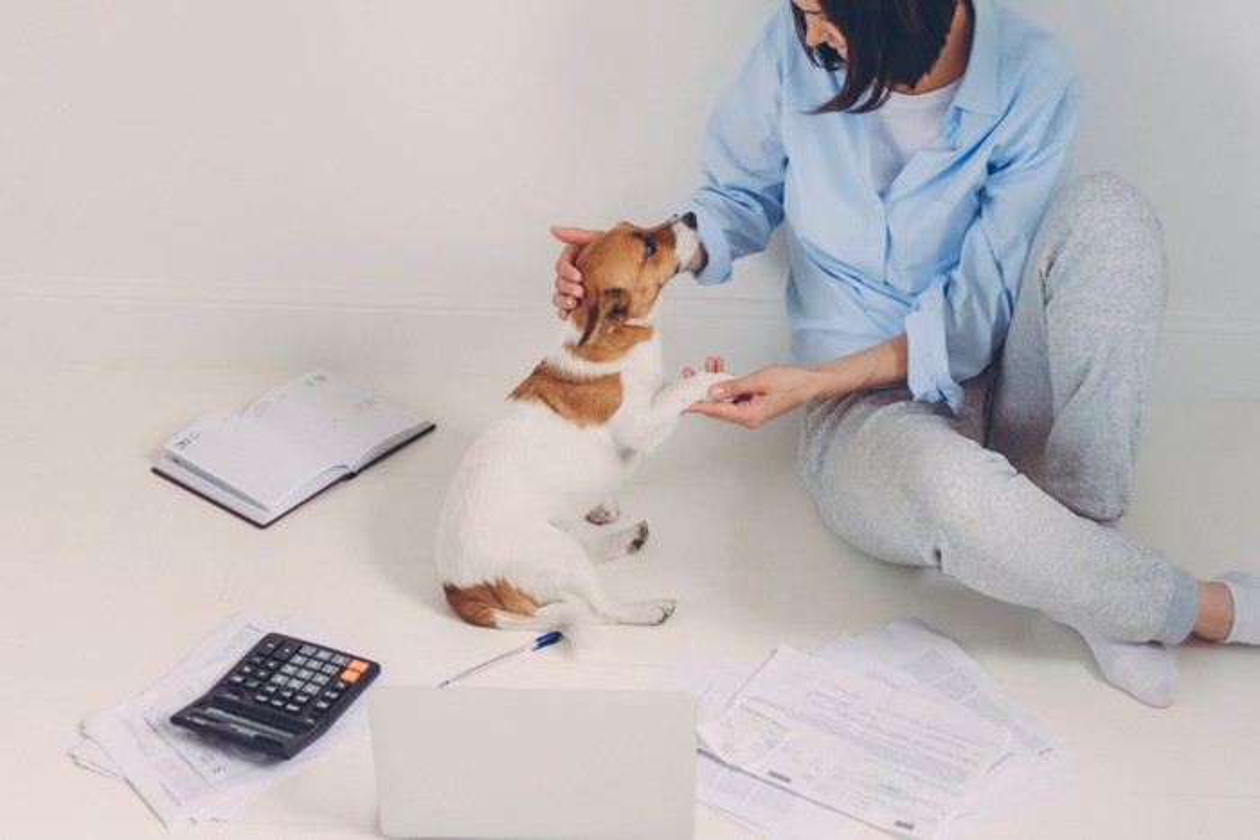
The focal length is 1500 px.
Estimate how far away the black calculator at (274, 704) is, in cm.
173.5
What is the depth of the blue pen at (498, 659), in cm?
185.4
